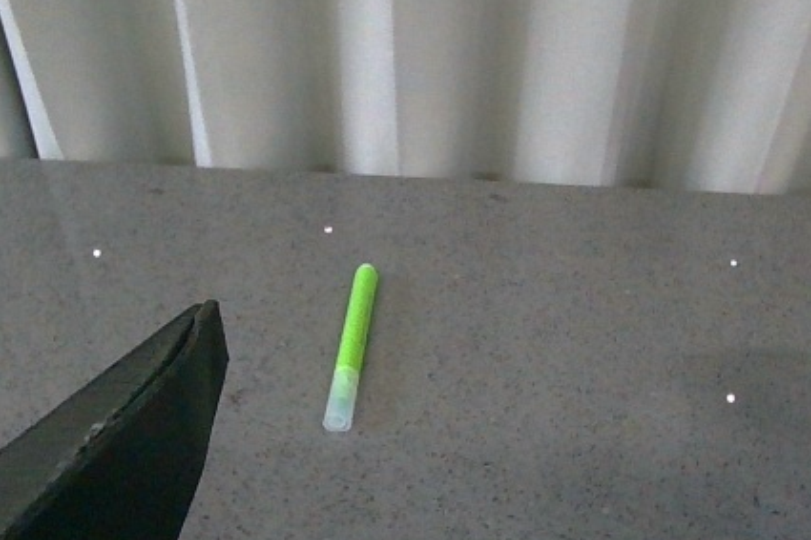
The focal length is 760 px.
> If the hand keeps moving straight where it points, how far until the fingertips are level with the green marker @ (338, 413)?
0.229 metres more.
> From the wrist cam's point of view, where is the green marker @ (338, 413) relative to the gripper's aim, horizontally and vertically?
Shift 0.075 metres left and 0.264 metres down.
